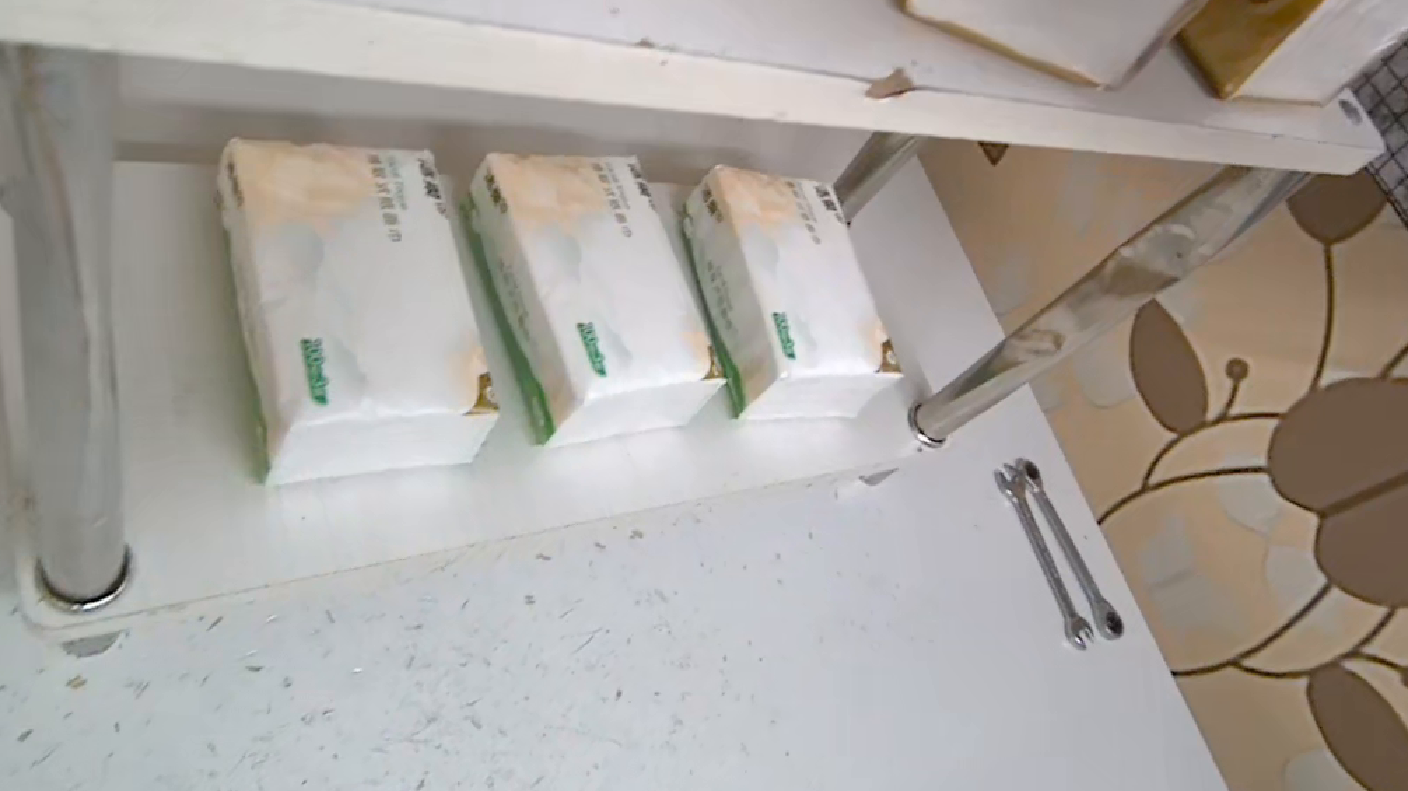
Prompt: Would the white tissue pack at column 346, row 262 make it through a 0.19 metres-wide passage? Answer yes or no.
Response: Yes

Prompt: What's the end-to-end length of the white tissue pack at column 346, row 262, in m?
Response: 0.135

Prompt: Tell me the distance from the camera to the shelf leg at column 1223, row 209. (in m)
Response: 0.445

